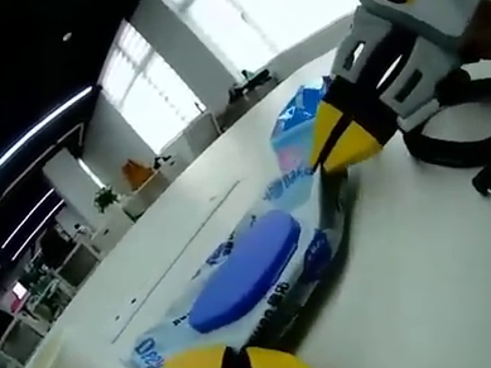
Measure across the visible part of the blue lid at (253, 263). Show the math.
Real size ≈ 9.5 cm
Edges: (206, 332), (288, 214)
Size in the image = √((288 − 206)² + (332 − 214)²) = 144 px
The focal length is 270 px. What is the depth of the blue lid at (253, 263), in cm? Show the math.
Depth = focal length × real size ÷ size in the image = 270 × 9.5 ÷ 144 = 17.8 cm
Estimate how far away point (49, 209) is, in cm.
466.3
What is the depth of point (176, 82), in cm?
310.6
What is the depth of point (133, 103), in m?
3.855
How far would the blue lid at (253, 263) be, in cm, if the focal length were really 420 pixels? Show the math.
Depth = focal length × real size ÷ size in the image = 420 × 9.5 ÷ 144 = 27.7 cm
